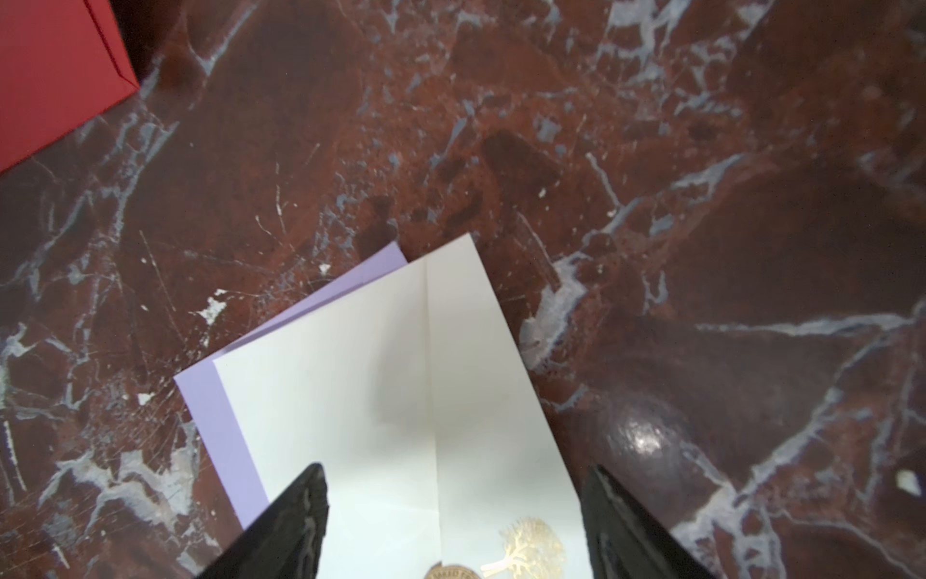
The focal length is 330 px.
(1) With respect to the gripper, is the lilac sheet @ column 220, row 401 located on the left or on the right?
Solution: left
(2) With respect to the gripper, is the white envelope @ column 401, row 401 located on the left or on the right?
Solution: left
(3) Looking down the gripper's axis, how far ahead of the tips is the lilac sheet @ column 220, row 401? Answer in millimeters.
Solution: approximately 37 millimeters
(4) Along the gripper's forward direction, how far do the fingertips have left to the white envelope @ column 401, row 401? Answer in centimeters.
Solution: approximately 2.8 centimeters
